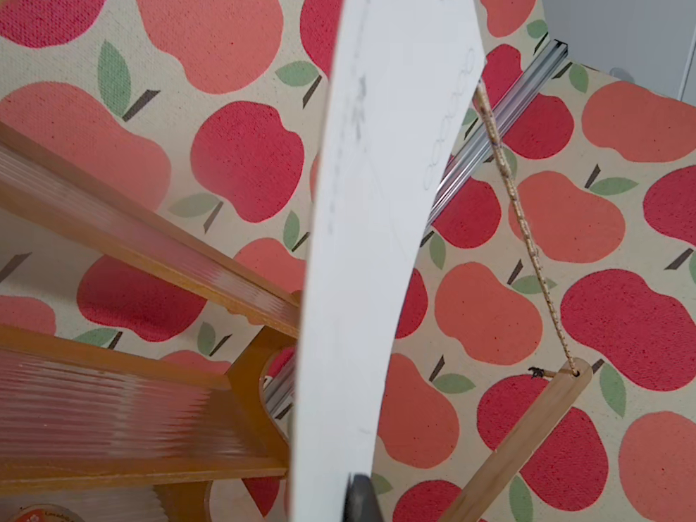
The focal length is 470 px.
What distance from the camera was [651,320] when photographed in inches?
27.98

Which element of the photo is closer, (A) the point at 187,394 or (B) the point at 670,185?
(A) the point at 187,394

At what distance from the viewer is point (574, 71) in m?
0.892

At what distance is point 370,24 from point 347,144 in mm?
17

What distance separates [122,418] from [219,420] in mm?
145

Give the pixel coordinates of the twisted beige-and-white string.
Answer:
[523, 215]

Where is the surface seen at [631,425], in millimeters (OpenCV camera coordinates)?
(393, 212, 680)

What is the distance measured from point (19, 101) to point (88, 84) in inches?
2.24

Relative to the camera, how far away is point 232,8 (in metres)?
0.475

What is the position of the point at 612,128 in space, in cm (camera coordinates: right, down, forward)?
(46.1, -21.9, 82.6)

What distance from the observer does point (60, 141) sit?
42.7 centimetres

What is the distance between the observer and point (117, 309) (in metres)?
0.583

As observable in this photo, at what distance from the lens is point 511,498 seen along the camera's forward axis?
713 millimetres

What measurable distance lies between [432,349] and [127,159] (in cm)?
56.9

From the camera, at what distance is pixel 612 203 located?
786mm

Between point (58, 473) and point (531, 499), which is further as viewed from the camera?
point (531, 499)

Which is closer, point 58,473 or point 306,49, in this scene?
point 58,473

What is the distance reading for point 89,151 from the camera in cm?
45.0
